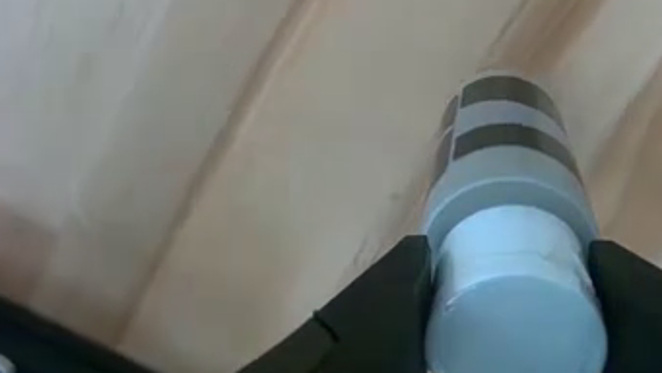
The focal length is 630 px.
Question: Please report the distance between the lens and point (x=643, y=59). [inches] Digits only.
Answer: 6.8

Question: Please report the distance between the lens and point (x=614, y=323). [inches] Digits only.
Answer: 3.3

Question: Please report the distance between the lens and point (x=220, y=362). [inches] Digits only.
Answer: 9.5

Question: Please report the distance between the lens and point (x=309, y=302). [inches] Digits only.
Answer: 8.9

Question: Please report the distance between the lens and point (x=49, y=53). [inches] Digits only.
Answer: 8.1

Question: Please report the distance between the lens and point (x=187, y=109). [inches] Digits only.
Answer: 8.1

